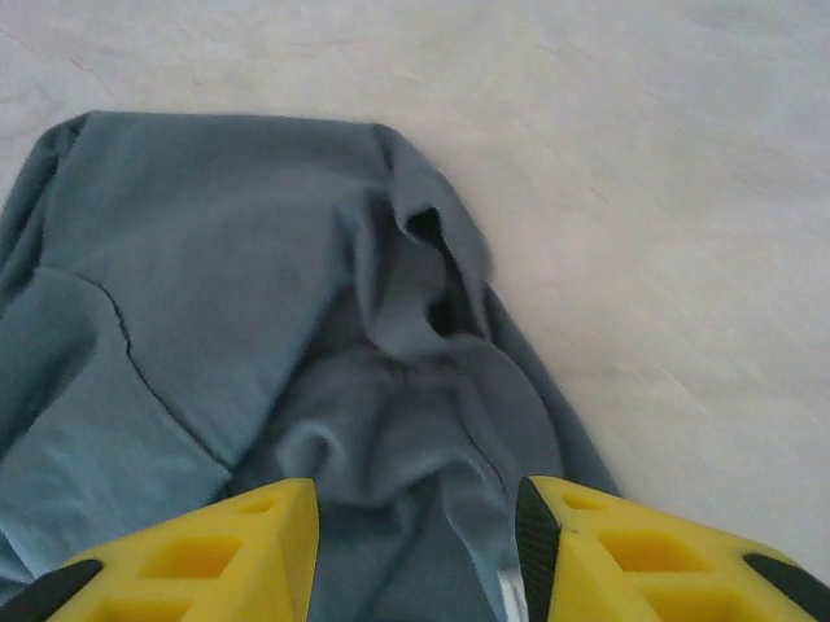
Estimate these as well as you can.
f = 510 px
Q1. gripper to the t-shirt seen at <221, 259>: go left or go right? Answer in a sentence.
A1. In this image, the t-shirt seen at <221, 259> sits on the gripper's left.

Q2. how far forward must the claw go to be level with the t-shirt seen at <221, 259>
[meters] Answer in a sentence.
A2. The approach depth from the fingertips to the t-shirt seen at <221, 259> is about 0.165 m.

